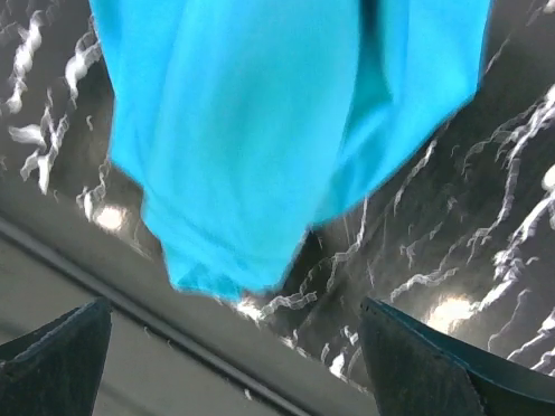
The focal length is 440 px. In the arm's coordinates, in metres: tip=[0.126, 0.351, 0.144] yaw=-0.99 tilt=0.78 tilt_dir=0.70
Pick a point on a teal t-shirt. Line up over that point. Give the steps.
Teal t-shirt: at (273, 97)
Where the gripper would land: (252, 273)
Offset right in the picture: about 0.012 m
Offset up in the picture: about 0.086 m
Picture right, in the arm's axes = (cos(yaw), sin(yaw)) = (cos(-0.99), sin(-0.99)) = (0.549, -0.836)
Picture up, in the arm's axes = (-sin(yaw), cos(yaw)) = (0.836, 0.549)
Move = offset right * picture right + offset up * picture up = 0.012 * (0.549, -0.836) + 0.086 * (0.836, 0.549) = (0.078, 0.037) m
Goal = tip + move = (0.126, 0.351) + (0.078, 0.037) = (0.204, 0.388) m
Distance to move = sqrt(0.078^2 + 0.037^2) = 0.086 m
Lined up before moving (within 0.02 m)? 0.086 >= 0.02, so no
